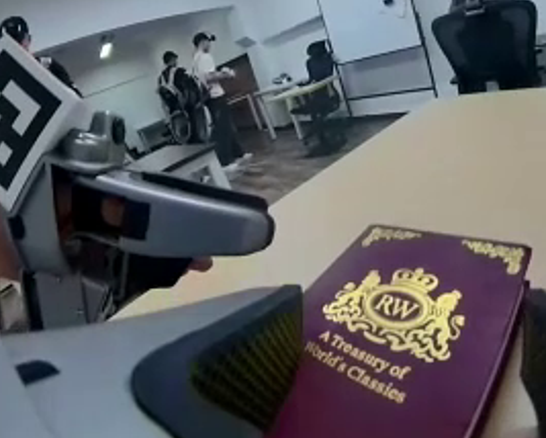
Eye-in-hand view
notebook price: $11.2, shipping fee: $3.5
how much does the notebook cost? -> $11.2
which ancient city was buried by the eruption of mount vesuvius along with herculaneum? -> pompeii
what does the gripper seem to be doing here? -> it seems to be picking up or placing a book on a table.
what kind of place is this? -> an office-like room
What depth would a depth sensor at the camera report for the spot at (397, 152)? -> Maybe 527 millimetres.
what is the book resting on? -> a light-colored table
